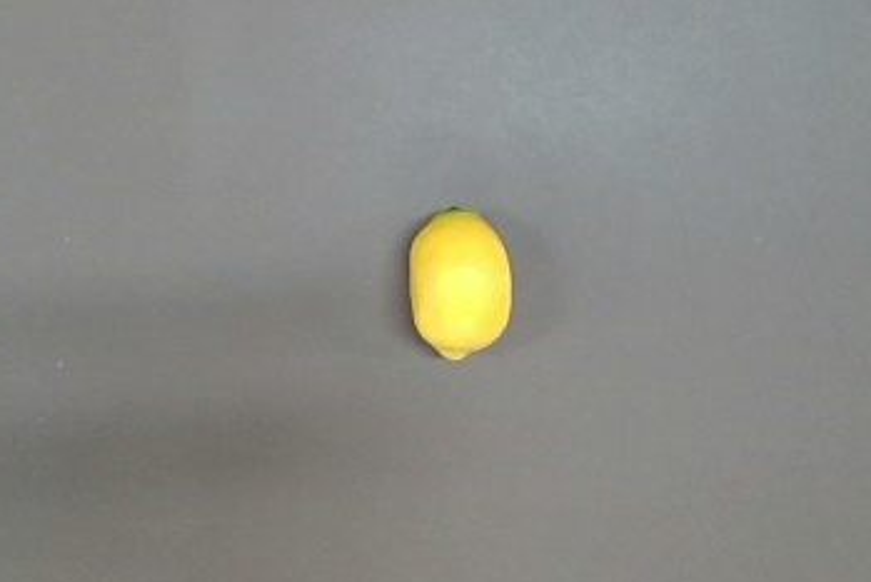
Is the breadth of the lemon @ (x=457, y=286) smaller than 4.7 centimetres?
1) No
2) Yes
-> 1
